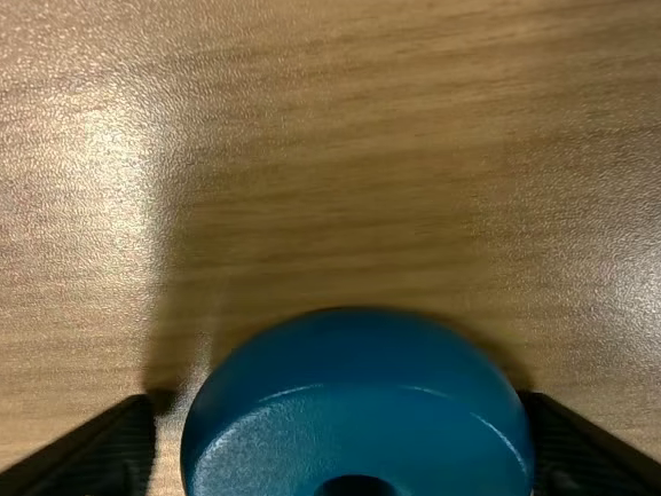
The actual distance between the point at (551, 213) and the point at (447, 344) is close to 2.9 cm.
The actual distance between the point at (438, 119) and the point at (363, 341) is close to 3.8 cm.
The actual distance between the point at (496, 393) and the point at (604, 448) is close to 1.7 cm.
